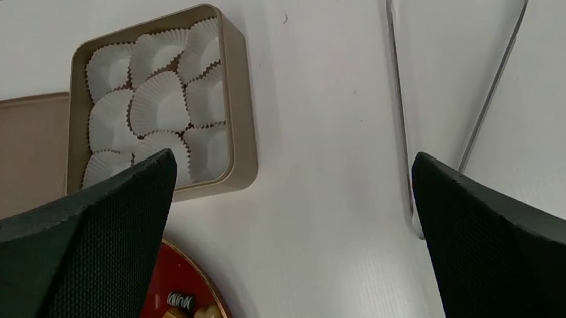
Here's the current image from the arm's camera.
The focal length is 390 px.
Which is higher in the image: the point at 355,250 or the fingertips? the fingertips
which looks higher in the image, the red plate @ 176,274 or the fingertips the fingertips
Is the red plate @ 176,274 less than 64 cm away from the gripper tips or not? yes
